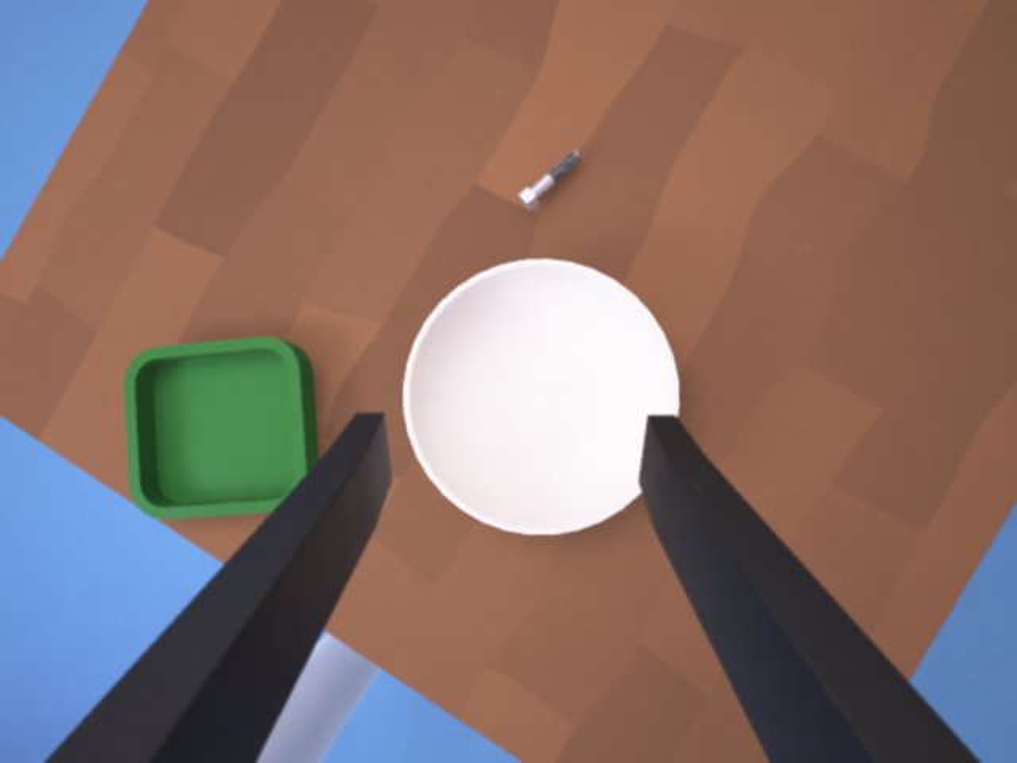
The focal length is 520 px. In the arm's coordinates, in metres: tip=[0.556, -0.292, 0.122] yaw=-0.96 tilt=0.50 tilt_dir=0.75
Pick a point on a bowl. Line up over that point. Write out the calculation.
Bowl: at (537, 395)
Spot straight below the gripper: (538, 419)
Error right in the image: about -0.001 m
Error up in the image: about 0.016 m
Image right, in the arm's axes = (cos(yaw), sin(yaw)) = (cos(-0.96), sin(-0.96)) = (0.574, -0.819)
Image up, in the arm's axes = (-sin(yaw), cos(yaw)) = (0.819, 0.574)
Move = error right * image right + error up * image up = -0.001 * (0.574, -0.819) + 0.016 * (0.819, 0.574) = (0.013, 0.010) m
Goal = tip + move = (0.556, -0.292) + (0.013, 0.010) = (0.569, -0.282) m
Distance to move = sqrt(0.013^2 + 0.010^2) = 0.016 m
Lined up already (within 0.02 m)? 0.016 < 0.02, so yes
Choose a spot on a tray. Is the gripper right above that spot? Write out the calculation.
Tray: at (218, 426)
Spot straight below the gripper: (538, 419)
Error right in the image: about -0.215 m
Error up in the image: about -0.007 m
Image right, in the arm's axes = (cos(yaw), sin(yaw)) = (cos(-0.96), sin(-0.96)) = (0.574, -0.819)
Image up, in the arm's axes = (-sin(yaw), cos(yaw)) = (0.819, 0.574)
Move = error right * image right + error up * image up = -0.215 * (0.574, -0.819) + (-0.007) * (0.819, 0.574) = (-0.129, 0.172) m
Goal = tip + move = (0.556, -0.292) + (-0.129, 0.172) = (0.427, -0.120) m
Distance to move = sqrt((-0.129)^2 + 0.172^2) = 0.215 m
Lined up (within 0.02 m)? 0.215 >= 0.02, so no
